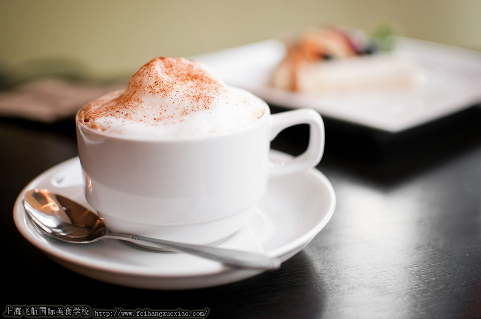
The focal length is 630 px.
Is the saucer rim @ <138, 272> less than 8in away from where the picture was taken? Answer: no
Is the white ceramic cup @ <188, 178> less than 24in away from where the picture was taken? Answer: yes
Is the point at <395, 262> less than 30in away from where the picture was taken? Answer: yes
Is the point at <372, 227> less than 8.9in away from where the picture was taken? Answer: no
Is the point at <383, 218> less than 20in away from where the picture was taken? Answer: yes
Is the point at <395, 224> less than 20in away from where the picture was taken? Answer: yes
